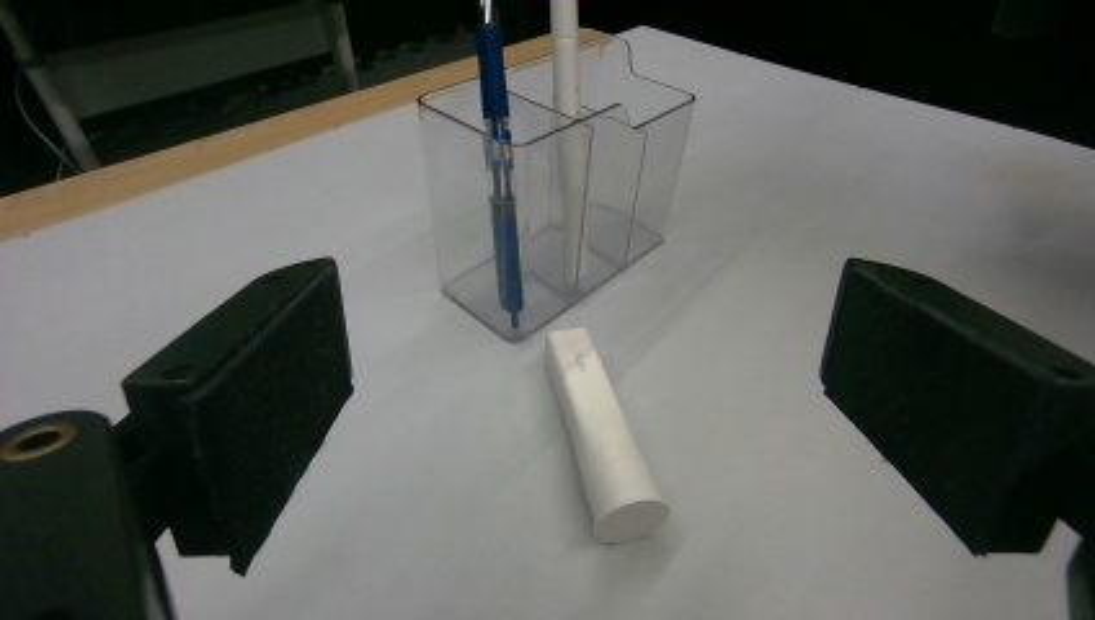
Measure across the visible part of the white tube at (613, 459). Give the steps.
Real size ~ 9.0 cm
Edge pixels: (576, 328), (636, 539)
Size in the image = sqrt((636 - 576)**2 + (539 - 328)**2) = 219 px
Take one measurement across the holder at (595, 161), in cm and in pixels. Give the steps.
Real size ~ 13.4 cm
Edge pixels: (431, 230), (682, 151)
Size in the image = sqrt((682 - 431)**2 + (230 - 151)**2) = 263 px
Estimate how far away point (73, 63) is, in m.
1.314
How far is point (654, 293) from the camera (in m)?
0.299
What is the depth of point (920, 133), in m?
0.454
